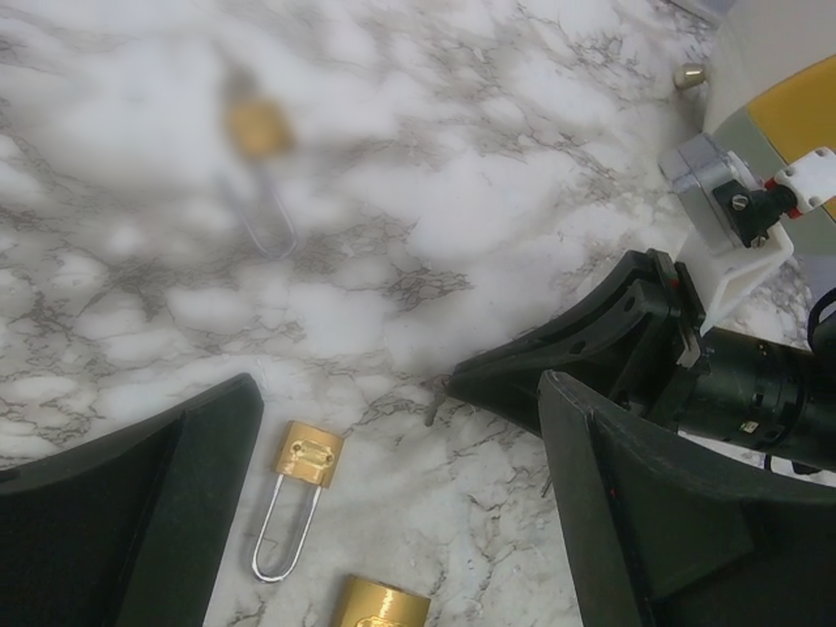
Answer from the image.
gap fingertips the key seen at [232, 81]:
211 mm.
